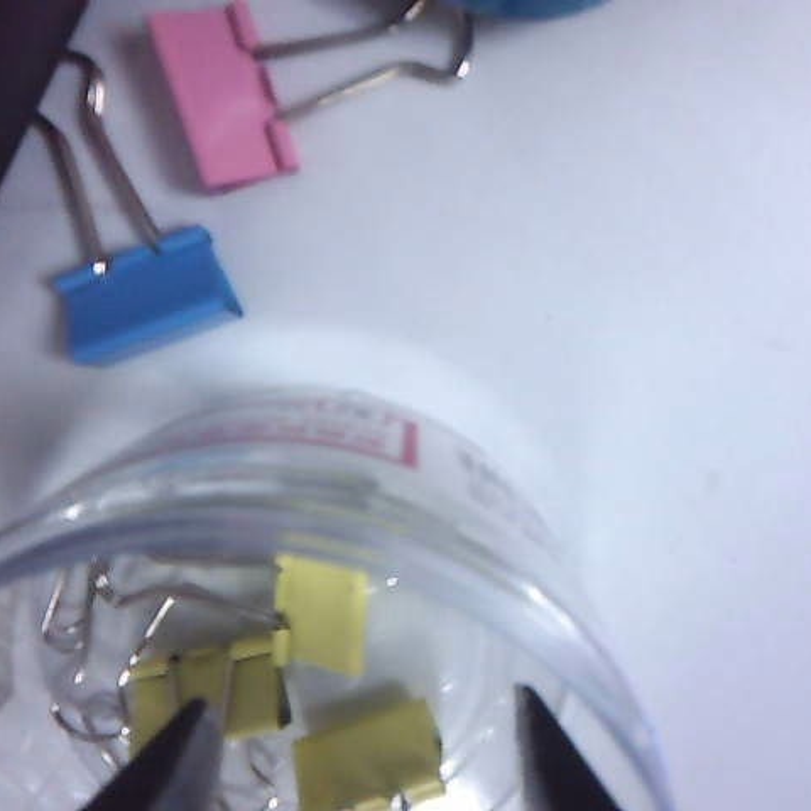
**Move the end effector until it points at the pink clip @ 232,97 — how far in each direction, sideways and vertical, in m? Just the number. Use signs: + is left and up.**
[+0.022, +0.064]

**In end-effector terms, how much left/right and up/down until the tool tip points at the blue clip @ 149,296, in m? Just the number. Positive means left and up.**
[+0.036, +0.037]

**Which vertical way does the arm shift, in its camera's picture, to aim straight at the yellow clip @ 370,756?**
down

**How far to go forward till I'm level with the pink clip @ 232,97, in m? Just the number.**
0.057

**Along the line the hand is pointing, how far ahead of the fingertips does the blue clip @ 149,296 lie, in m? Just the number.**
0.047

**How far is the yellow clip @ 370,756 from where the picture was taken, in m? Just the number.**
0.135

